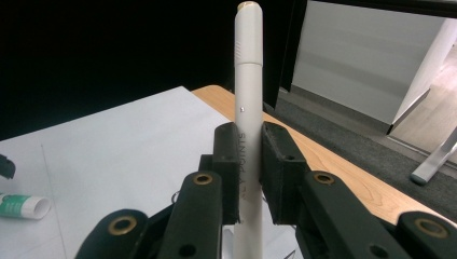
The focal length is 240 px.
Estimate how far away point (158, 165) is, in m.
0.355
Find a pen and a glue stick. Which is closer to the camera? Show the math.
Pen: pixel (247, 81), depth ~ 10.2 cm
Glue stick: pixel (21, 206), depth ~ 26.9 cm
Compare the depths: 10.2 < 26.9
Closer: pen
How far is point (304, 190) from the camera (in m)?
0.070
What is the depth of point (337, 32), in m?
1.457
